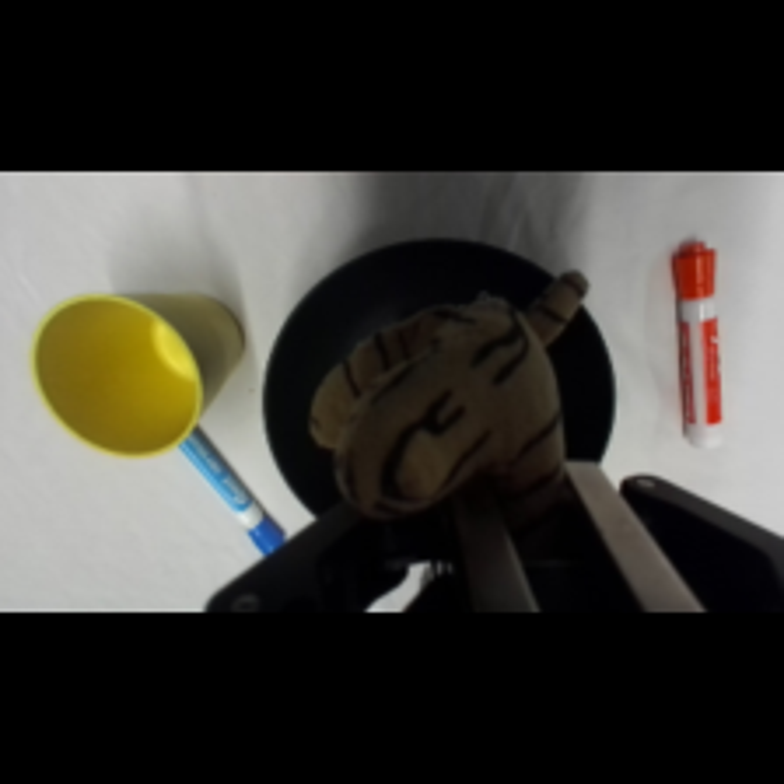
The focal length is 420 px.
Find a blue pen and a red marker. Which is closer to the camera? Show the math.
Blue pen: at (229, 488), depth ≈ 28.7 cm
Red marker: at (698, 341), depth ≈ 24.3 cm
Compare the depths: 24.3 < 28.7
Closer to the camera: red marker
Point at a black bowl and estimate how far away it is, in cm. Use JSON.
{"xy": [306, 369], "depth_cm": 23.3}
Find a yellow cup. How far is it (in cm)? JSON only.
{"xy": [113, 372], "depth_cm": 23.6}
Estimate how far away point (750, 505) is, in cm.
29.2
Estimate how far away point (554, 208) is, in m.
0.235
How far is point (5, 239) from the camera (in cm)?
25.2
